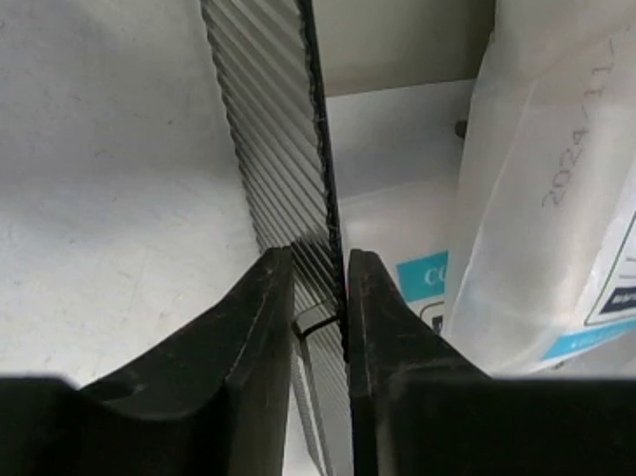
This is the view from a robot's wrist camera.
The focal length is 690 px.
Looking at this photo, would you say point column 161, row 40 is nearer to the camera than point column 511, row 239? Yes.
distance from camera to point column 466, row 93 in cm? 17.8 centimeters, roughly.
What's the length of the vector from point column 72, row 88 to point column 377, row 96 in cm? Somewhere around 7.2 centimeters.
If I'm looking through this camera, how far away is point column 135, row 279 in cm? Estimated at 17.2 centimeters.
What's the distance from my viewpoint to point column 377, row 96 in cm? Roughly 16.8 centimeters from the viewpoint.
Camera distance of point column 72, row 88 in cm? About 13.2 centimeters from the camera.
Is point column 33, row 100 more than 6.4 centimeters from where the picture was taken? Yes.
